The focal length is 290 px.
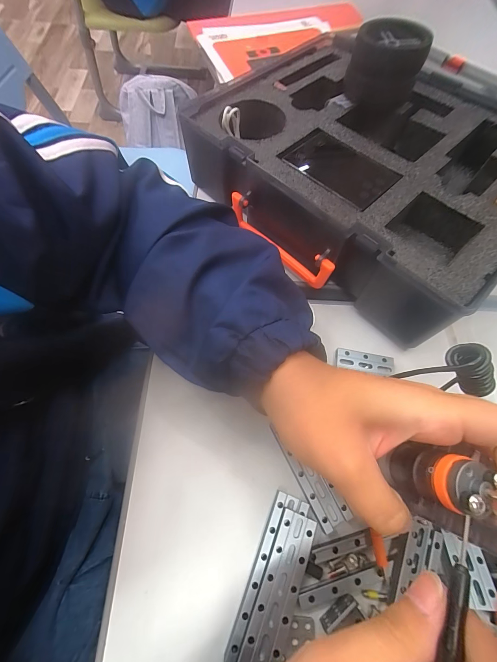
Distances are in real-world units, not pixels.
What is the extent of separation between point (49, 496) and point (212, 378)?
9.46 inches

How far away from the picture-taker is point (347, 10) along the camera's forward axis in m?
0.52

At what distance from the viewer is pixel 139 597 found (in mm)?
184

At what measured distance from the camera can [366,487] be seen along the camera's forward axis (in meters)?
0.13

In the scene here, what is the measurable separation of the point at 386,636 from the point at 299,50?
18.76 inches

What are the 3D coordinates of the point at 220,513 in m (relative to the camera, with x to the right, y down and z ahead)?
(-0.020, 0.129, 0.204)

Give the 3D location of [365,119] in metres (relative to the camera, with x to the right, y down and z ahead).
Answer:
(0.116, -0.210, 0.285)

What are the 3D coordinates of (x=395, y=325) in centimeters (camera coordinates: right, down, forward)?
(12.5, -0.5, 24.4)

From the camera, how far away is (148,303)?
0.20m

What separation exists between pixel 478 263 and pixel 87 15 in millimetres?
1526

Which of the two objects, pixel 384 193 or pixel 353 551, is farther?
pixel 384 193

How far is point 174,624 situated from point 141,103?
44.78 inches

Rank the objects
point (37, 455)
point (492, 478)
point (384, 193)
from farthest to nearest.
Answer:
point (37, 455) > point (384, 193) > point (492, 478)

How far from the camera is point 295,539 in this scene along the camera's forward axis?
19.2 cm

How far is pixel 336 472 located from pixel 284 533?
0.10m

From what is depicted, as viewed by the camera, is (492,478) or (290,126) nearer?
(492,478)

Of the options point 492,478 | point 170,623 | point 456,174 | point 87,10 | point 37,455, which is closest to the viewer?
point 492,478

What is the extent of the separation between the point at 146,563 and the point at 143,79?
1133 mm

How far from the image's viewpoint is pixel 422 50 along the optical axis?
24.9 centimetres

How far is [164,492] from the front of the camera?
0.21m

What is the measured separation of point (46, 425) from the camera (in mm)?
268

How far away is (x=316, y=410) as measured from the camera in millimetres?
140

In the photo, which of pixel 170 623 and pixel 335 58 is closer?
pixel 170 623
